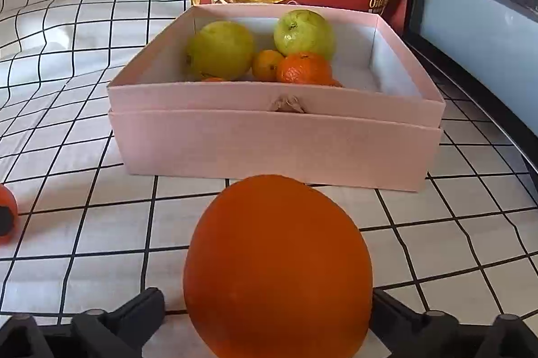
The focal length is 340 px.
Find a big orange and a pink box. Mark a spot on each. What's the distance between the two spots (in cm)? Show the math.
Big orange: at (278, 276), depth ~ 9.2 cm
Pink box: at (369, 133), depth ~ 17.9 cm
Gap across the image ~ 8.3 cm
Depth gap = 17.9 - 9.2 = 8.7 cm
Total distance = sqrt(gap across the image**2 + depth gap**2) = sqrt(8.3**2 + 8.7**2) = 12.0 cm
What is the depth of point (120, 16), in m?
0.342
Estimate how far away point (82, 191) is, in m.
0.211
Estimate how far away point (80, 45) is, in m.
0.332
